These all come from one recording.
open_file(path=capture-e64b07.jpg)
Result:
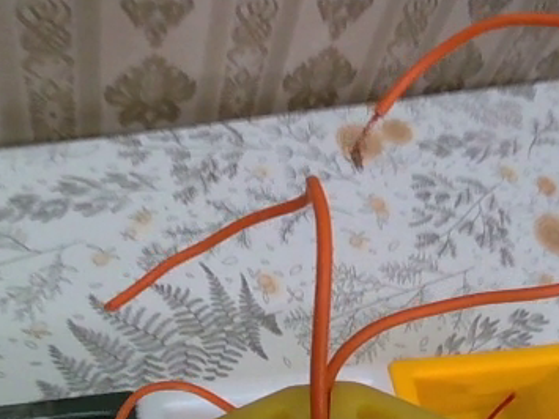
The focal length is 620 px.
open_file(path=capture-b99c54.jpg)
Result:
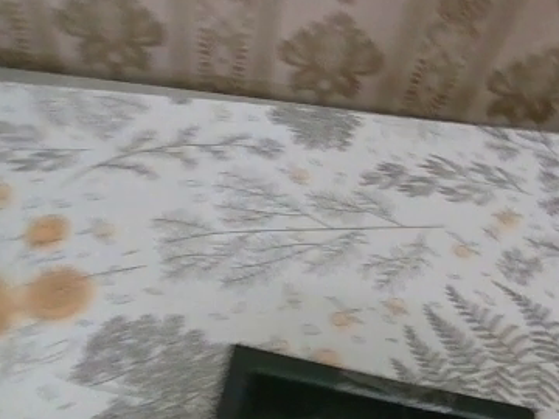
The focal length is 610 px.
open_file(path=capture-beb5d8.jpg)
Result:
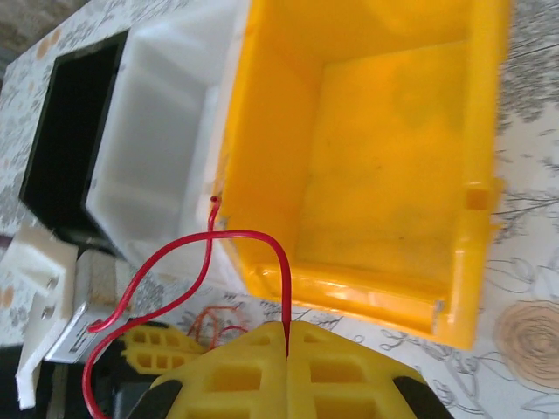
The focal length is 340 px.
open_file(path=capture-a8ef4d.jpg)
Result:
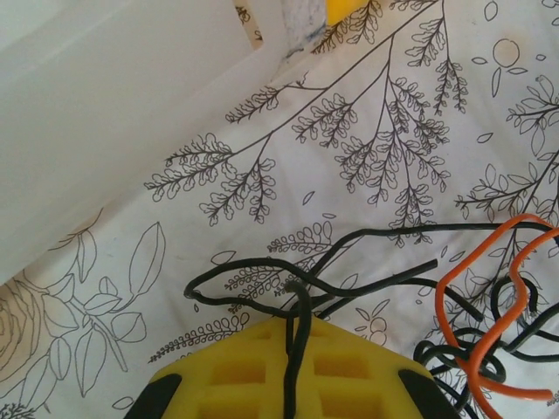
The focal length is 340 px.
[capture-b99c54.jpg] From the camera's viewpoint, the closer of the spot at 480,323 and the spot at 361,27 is the spot at 480,323.
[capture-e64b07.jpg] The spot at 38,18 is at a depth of 0.384 metres.
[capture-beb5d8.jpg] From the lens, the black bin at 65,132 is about 0.327 metres away.
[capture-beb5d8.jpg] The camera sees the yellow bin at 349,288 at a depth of 0.166 metres.
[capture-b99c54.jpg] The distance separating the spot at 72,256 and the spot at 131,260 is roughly 0.031 metres.
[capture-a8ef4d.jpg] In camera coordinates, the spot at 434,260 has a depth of 0.101 metres.
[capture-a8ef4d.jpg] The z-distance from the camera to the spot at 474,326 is 0.102 metres.
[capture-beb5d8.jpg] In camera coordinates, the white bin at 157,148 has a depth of 0.274 metres.
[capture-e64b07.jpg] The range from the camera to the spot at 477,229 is 0.483 metres.
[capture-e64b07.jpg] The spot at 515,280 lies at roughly 0.460 metres from the camera.
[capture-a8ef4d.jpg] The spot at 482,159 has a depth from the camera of 0.104 metres.
